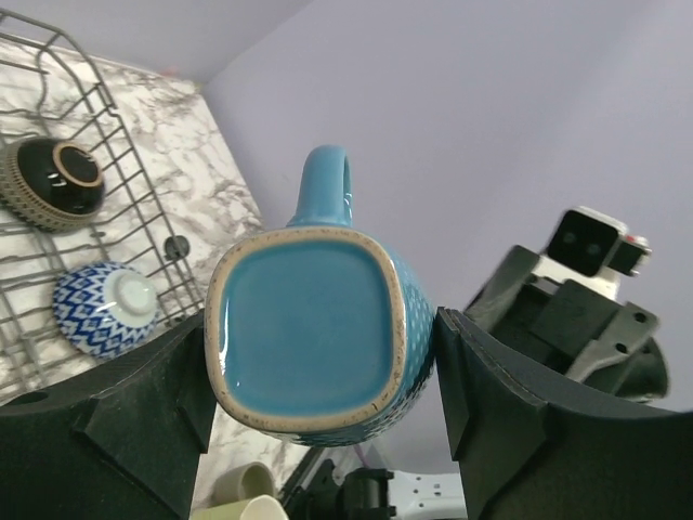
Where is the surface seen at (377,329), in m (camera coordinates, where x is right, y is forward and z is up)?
(0.007, 0.104, -0.016)

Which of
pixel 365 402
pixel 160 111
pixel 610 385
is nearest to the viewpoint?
pixel 365 402

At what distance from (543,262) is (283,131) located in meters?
0.676

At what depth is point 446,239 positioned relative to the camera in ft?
2.631

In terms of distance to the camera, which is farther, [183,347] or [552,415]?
[183,347]

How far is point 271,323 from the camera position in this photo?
0.351 ft

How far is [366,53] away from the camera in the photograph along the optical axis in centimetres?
78.2

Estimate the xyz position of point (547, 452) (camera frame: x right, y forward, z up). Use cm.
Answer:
(3.0, 6.4, -2.9)

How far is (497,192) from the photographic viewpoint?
0.753m

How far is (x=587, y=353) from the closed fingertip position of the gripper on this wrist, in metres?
0.164

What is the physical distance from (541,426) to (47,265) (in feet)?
1.757

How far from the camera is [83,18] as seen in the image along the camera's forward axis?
57.8 cm

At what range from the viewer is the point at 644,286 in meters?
0.699

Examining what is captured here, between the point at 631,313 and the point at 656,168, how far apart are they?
0.532 metres

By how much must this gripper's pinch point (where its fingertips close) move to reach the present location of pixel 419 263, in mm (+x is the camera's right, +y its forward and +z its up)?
(142, 681, 22)

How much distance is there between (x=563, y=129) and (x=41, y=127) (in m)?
0.757

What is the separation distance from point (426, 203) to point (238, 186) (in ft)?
1.223

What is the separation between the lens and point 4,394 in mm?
383

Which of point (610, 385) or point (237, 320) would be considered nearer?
point (237, 320)

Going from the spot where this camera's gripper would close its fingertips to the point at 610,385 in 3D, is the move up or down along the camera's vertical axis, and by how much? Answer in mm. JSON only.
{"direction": "down", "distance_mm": 50}

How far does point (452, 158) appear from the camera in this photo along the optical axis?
30.26 inches

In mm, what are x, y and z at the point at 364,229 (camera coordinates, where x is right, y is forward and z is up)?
(28, 854, 72)

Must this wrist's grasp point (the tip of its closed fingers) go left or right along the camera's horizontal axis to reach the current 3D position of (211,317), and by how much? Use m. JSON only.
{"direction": "left", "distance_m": 0.028}

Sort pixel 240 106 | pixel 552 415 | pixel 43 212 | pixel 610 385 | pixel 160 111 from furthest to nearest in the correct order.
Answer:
pixel 240 106 → pixel 160 111 → pixel 43 212 → pixel 610 385 → pixel 552 415

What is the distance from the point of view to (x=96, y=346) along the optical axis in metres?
0.446

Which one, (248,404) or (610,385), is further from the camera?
(610,385)

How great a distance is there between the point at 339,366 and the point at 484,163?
721 millimetres
